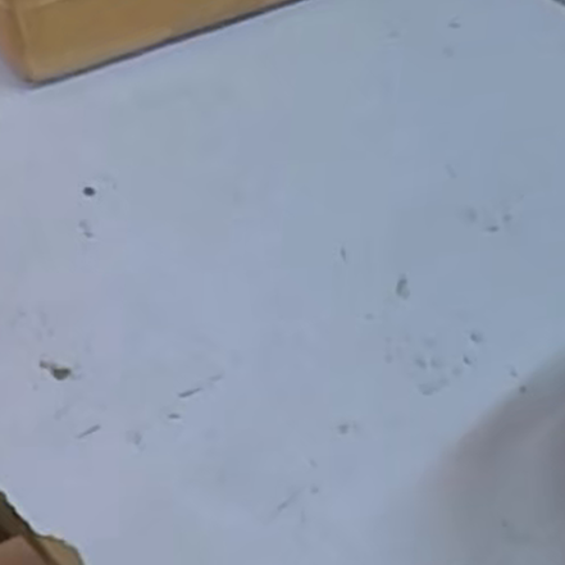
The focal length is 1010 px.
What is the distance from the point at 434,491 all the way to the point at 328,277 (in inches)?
4.25

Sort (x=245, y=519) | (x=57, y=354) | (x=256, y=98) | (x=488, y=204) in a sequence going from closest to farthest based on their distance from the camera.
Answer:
(x=245, y=519), (x=57, y=354), (x=488, y=204), (x=256, y=98)

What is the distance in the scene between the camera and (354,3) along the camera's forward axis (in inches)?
22.24

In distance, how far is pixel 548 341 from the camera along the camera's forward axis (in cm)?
41.3

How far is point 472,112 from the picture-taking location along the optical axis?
50.4 cm

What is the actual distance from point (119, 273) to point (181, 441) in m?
0.087

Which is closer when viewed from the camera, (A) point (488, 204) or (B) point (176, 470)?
(B) point (176, 470)

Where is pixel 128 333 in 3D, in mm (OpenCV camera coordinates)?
(-61, 21, 401)

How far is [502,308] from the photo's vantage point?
0.423 m

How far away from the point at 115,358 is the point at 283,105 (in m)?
0.174

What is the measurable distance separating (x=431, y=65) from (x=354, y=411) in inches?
8.74

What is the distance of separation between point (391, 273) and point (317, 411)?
82 mm

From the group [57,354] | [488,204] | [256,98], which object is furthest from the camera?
[256,98]

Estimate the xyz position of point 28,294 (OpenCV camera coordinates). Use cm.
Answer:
(-10.4, 0.5, 41.3)

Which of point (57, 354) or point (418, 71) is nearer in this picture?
point (57, 354)

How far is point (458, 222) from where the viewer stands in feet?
1.487

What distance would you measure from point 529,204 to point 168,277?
0.169 m

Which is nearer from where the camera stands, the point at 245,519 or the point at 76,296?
the point at 245,519

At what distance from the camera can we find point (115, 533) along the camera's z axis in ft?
1.124

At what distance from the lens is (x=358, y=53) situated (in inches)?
21.14

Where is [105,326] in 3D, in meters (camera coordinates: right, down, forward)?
(-0.071, 0.018, 0.403)

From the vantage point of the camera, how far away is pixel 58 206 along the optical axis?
447mm

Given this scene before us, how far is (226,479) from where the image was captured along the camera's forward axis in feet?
1.180
